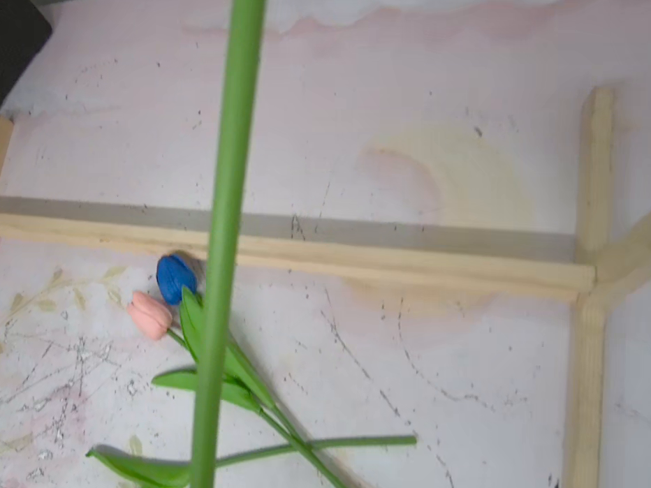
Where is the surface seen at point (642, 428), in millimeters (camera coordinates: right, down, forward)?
(187, 108, 349)

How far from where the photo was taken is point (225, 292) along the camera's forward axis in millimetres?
70

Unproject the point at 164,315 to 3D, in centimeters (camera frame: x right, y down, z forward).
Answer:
(-14.0, 5.8, 39.0)

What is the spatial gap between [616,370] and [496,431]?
0.263 feet

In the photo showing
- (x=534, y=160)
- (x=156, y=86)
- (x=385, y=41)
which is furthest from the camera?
(x=156, y=86)

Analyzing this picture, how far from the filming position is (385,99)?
1.476 ft

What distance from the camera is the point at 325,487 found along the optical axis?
0.357 meters

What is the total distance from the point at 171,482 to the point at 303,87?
0.354 metres

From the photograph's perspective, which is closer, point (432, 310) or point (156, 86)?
point (432, 310)

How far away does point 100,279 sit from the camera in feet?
1.439

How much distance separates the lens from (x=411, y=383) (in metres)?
0.373

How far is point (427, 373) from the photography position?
0.374m

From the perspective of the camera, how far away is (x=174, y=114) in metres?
0.485

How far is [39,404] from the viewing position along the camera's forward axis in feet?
1.333

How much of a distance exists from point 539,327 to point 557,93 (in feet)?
0.558

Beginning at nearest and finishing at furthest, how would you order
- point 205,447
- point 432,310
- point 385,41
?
point 205,447 < point 432,310 < point 385,41

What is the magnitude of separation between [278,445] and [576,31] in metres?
0.380

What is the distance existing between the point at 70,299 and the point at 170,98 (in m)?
0.229

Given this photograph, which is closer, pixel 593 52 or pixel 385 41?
pixel 593 52

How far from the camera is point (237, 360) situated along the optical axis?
37.3cm

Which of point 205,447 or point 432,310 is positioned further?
point 432,310

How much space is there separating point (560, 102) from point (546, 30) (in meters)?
0.062

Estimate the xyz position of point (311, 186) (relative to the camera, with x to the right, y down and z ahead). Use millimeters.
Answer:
(-16, -48, 435)
